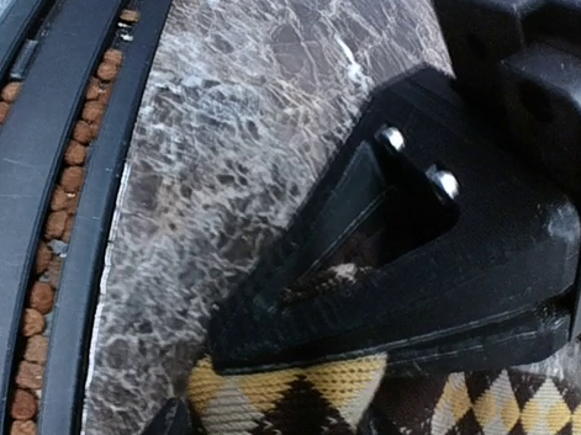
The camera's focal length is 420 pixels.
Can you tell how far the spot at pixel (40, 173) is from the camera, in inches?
approx. 4.1 inches
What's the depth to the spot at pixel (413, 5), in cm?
approx. 23.8 centimetres
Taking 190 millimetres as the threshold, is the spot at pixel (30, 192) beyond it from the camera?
nope
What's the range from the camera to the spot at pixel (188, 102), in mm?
approx. 135 millimetres
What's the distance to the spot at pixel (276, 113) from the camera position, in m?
approx. 0.150 metres
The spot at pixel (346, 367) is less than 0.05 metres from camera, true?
nope
